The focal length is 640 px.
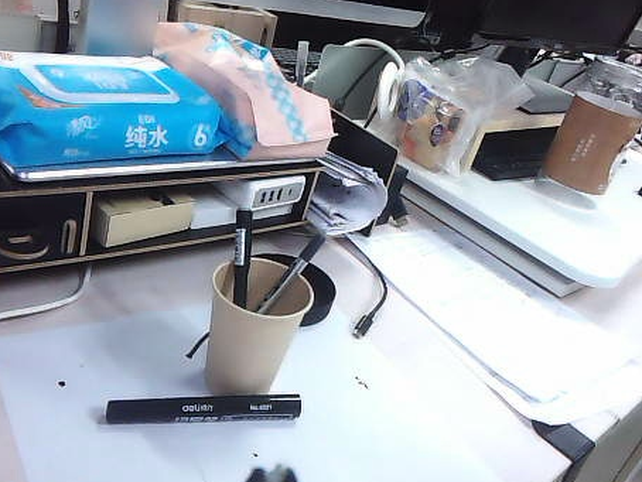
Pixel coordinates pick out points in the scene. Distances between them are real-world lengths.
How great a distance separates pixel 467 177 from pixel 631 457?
82.3cm

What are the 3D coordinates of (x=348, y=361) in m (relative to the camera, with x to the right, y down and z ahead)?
(0.025, 0.107, 0.570)

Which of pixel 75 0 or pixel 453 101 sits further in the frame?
pixel 453 101

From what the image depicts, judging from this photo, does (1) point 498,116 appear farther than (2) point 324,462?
Yes

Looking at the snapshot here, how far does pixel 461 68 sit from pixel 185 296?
0.482 metres

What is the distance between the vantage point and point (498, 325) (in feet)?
2.262

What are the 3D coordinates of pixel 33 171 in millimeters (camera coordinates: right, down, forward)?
(-208, -50, 471)

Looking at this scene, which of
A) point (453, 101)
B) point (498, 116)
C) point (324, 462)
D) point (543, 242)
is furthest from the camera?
point (498, 116)

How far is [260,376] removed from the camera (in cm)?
47.7

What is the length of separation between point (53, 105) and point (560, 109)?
837 millimetres

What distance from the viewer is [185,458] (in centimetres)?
43.5

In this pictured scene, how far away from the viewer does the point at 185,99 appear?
21.97 inches

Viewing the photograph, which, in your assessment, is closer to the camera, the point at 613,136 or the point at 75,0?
the point at 75,0

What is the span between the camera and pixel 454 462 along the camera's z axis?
49.6 cm

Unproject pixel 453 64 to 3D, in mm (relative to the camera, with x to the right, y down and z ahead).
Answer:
(175, -234, 844)

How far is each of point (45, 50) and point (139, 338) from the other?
1.059 feet

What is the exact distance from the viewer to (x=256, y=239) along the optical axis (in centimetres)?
71.5

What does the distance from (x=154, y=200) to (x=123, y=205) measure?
0.103 feet

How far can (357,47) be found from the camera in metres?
0.945

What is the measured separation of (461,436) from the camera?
0.524 metres

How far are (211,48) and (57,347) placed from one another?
12.40 inches

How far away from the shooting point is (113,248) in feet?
1.808

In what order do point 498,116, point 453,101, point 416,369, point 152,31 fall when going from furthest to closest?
1. point 498,116
2. point 453,101
3. point 152,31
4. point 416,369
